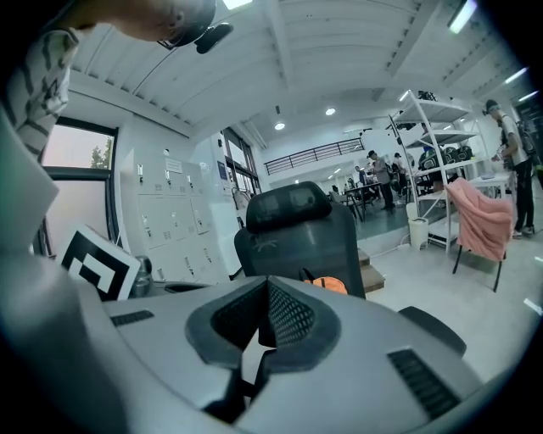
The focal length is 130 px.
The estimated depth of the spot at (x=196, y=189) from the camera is 143 cm.
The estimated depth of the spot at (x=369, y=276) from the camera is 106 cm.
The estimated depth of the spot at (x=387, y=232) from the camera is 147 cm.
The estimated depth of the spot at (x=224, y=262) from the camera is 161 cm.
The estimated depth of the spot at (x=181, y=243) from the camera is 108 cm.
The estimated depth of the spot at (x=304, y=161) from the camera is 452 cm.
